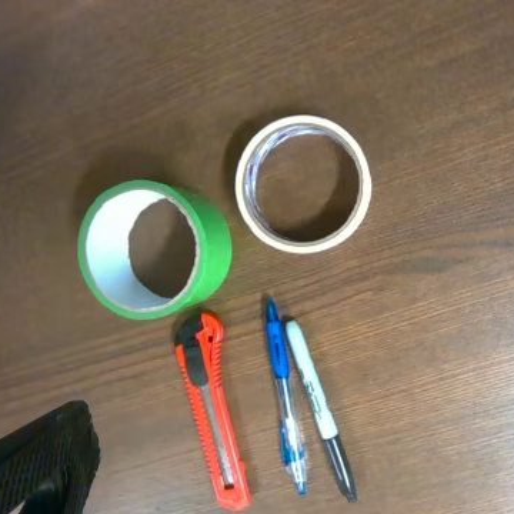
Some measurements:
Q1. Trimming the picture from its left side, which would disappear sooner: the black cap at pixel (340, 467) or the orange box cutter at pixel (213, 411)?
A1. the orange box cutter

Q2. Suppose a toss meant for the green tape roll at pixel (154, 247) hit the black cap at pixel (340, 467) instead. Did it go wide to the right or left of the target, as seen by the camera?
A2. right

